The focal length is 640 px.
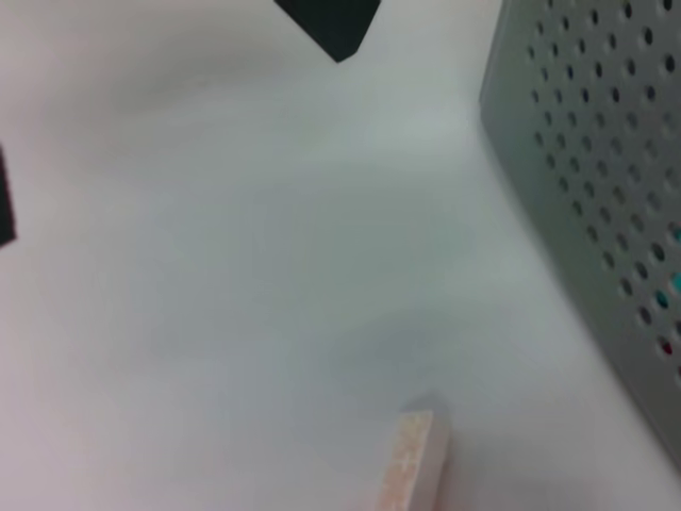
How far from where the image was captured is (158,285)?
23.5 centimetres

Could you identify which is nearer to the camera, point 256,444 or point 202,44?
point 256,444

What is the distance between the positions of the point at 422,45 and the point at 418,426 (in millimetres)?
185

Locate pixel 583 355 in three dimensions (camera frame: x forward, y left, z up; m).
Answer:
(0.228, -0.083, -0.034)

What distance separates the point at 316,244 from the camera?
248 millimetres

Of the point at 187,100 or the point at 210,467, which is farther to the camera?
the point at 187,100

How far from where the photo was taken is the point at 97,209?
25.1 cm

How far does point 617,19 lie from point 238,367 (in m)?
0.155

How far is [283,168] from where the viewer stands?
266 mm

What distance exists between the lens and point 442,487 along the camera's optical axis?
0.666 ft

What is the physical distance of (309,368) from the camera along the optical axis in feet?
0.727

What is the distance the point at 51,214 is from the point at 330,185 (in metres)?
0.108

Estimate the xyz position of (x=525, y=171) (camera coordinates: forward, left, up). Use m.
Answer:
(0.235, -0.065, 0.032)

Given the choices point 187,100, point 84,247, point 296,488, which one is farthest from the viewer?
point 187,100

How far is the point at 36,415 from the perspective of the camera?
0.209m

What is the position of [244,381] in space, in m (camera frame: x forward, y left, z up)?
(0.218, 0.035, -0.041)

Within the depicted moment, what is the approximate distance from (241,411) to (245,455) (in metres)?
0.014

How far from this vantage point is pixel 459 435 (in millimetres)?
212

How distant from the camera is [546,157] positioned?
218 mm

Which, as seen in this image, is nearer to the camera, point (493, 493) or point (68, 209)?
point (493, 493)

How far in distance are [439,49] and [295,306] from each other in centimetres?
15.1

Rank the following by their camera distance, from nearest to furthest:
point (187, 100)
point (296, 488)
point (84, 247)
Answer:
1. point (296, 488)
2. point (84, 247)
3. point (187, 100)
